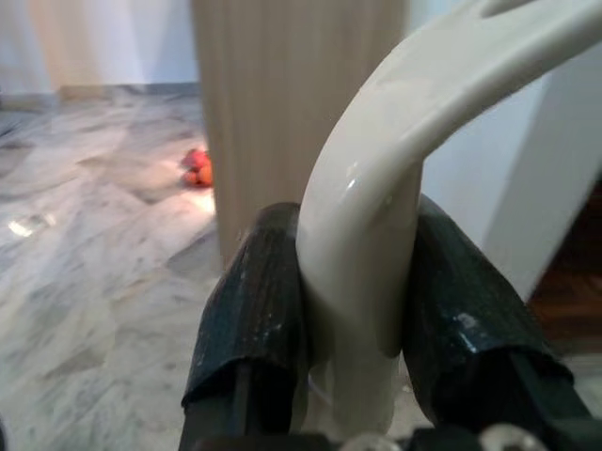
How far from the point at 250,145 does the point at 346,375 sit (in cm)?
88.6

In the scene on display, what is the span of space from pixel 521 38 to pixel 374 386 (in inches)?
3.04

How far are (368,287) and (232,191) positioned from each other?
0.952 metres

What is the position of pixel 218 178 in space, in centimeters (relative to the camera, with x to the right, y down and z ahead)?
(-21.0, -10.3, 96.6)

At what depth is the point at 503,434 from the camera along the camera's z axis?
0.088m

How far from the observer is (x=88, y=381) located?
882mm

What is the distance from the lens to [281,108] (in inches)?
34.93

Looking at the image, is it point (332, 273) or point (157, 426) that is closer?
point (332, 273)

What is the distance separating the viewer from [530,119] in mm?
497

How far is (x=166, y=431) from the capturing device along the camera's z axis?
797 millimetres

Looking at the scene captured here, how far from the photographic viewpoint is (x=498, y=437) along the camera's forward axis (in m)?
0.090

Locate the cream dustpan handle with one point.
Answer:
(376, 197)

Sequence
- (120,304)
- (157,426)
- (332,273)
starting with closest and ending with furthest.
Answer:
(332,273) → (157,426) → (120,304)

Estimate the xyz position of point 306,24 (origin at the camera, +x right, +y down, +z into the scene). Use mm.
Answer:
(10, -418, 815)

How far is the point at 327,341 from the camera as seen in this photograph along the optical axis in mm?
69

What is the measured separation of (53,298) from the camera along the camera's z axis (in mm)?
1096

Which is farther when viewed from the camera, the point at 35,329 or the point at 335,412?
the point at 35,329

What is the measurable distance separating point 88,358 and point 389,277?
1072 millimetres
